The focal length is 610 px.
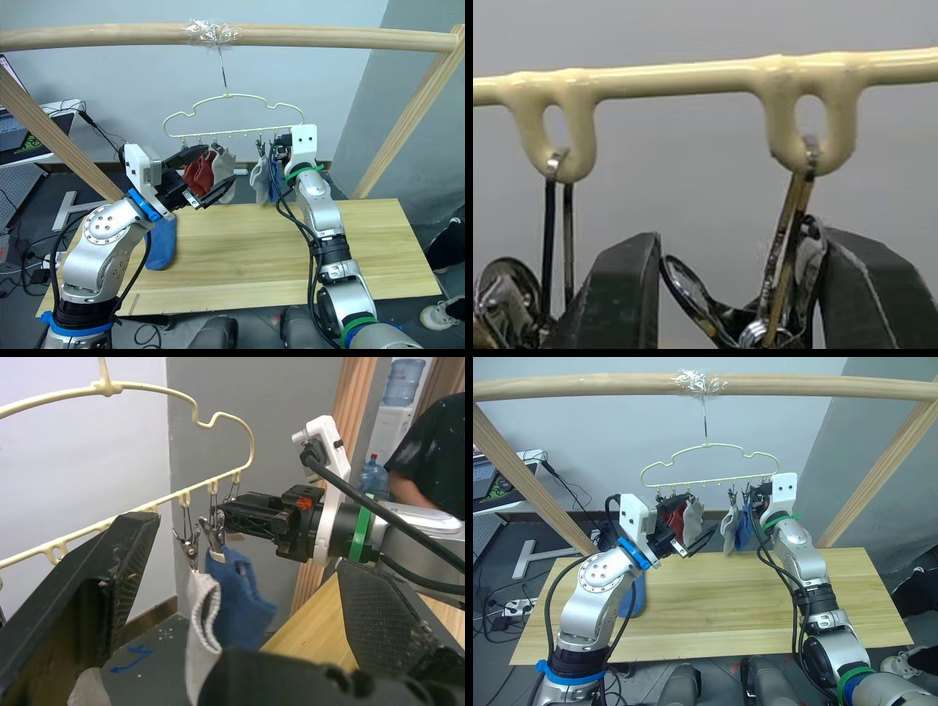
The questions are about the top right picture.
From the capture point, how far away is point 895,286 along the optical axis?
7.8 cm

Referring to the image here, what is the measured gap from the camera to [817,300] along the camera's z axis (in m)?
0.105

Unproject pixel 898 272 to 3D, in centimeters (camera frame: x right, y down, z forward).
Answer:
(2.6, 1.3, 8.1)

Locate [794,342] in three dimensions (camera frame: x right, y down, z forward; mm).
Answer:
(16, 30, 108)

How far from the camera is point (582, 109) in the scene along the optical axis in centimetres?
12.1

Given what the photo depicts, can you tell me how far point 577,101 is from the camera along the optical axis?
12.1 cm

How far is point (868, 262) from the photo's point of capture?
0.084m

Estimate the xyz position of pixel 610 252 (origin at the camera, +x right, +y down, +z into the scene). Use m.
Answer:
(-0.015, 0.012, 0.093)

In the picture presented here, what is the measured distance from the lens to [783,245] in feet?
0.366

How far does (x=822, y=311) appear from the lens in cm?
10.0

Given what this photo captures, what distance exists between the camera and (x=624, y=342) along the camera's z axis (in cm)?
6.9

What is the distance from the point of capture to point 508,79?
0.120 meters
